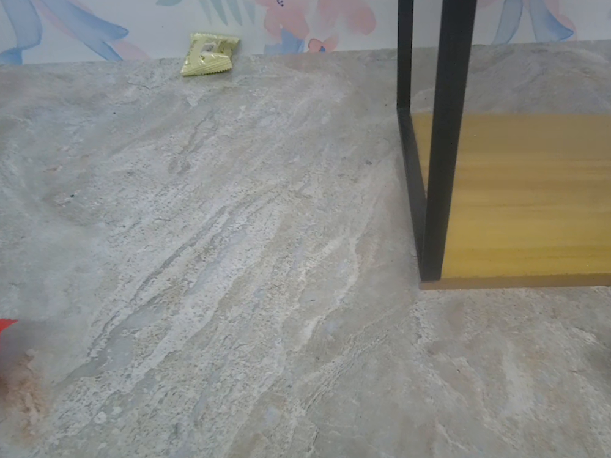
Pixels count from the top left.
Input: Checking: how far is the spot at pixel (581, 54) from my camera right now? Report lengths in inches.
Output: 19.0 inches
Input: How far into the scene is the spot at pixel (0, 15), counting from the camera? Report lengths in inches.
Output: 22.0 inches
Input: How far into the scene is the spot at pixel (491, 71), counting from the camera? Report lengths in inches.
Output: 18.4 inches
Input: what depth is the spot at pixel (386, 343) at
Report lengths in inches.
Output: 9.3 inches
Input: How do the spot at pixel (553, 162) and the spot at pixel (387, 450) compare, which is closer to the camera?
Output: the spot at pixel (387, 450)
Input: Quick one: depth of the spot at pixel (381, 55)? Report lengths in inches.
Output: 20.3 inches
